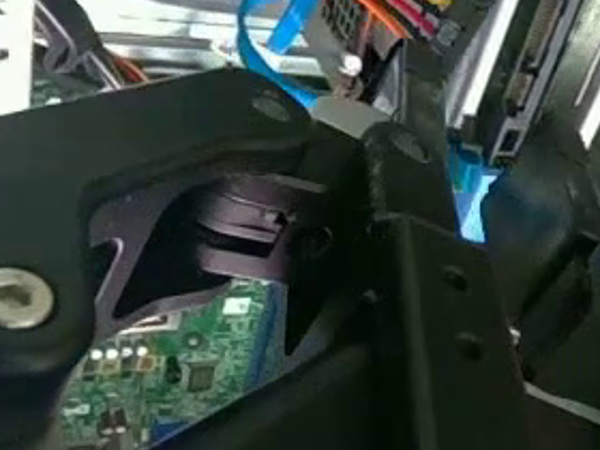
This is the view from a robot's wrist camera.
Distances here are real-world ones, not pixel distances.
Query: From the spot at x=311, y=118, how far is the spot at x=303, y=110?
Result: 0.2cm
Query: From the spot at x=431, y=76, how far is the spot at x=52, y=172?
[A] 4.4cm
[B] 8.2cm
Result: B
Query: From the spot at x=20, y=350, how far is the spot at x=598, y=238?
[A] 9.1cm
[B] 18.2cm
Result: A
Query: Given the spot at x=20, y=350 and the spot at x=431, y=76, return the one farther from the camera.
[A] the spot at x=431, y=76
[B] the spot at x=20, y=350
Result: A
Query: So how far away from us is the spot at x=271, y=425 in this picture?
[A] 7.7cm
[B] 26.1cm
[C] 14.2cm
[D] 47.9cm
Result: A
